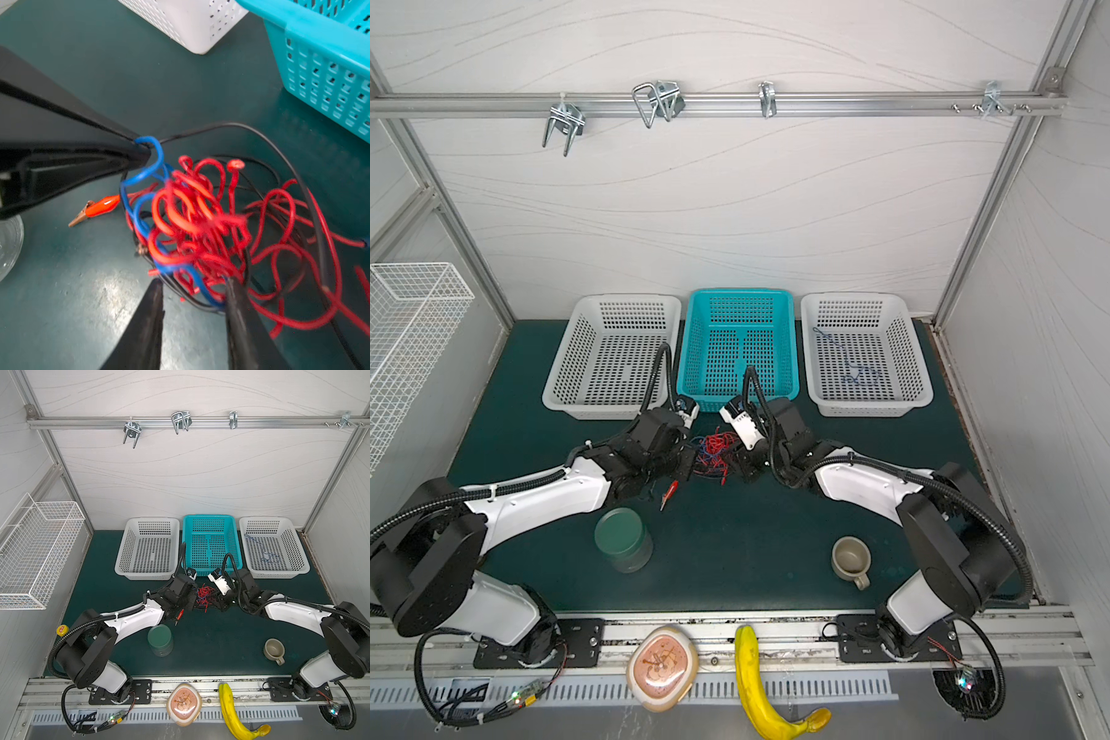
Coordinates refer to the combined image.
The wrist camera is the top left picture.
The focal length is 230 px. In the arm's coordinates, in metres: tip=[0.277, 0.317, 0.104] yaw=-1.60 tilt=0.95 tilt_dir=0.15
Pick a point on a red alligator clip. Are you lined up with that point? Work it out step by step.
Red alligator clip: pixel (100, 206)
Spot straight below the gripper: (219, 286)
Error right in the image ≈ -0.110 m
Error up in the image ≈ 0.065 m
Image right, in the arm's axes = (cos(yaw), sin(yaw)) = (cos(-1.60), sin(-1.60)) = (-0.029, -1.000)
Image up, in the arm's axes = (-sin(yaw), cos(yaw)) = (1.000, -0.029)
Move = error right × image right + error up × image up = -0.110 × (-0.029, -1.000) + 0.065 × (1.000, -0.029) = (0.068, 0.108) m
Goal = tip + move = (0.277, 0.317) + (0.068, 0.108) = (0.345, 0.425) m
Length of the move = √(0.068² + 0.108²) = 0.128 m
Lined up (within 0.02 m)? 0.128 ≥ 0.02, so no
